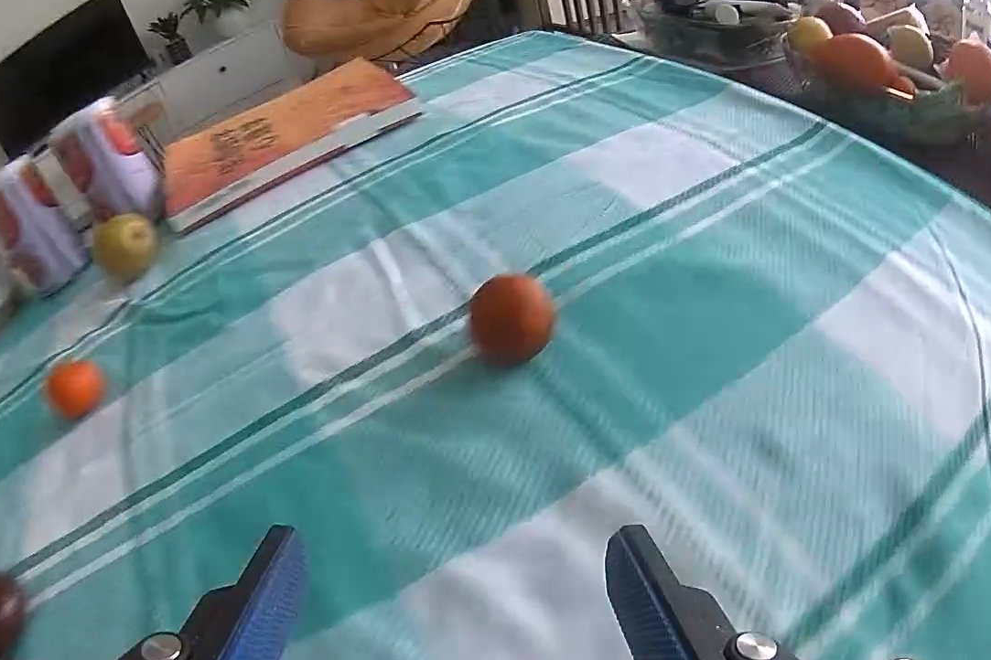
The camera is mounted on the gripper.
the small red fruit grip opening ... 3.3 cm
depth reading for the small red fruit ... 19.9 cm
